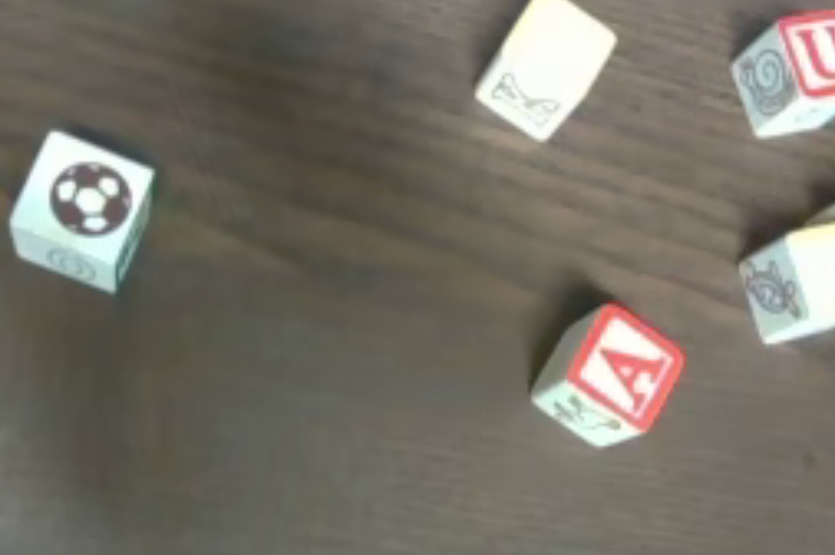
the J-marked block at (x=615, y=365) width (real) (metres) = 0.036
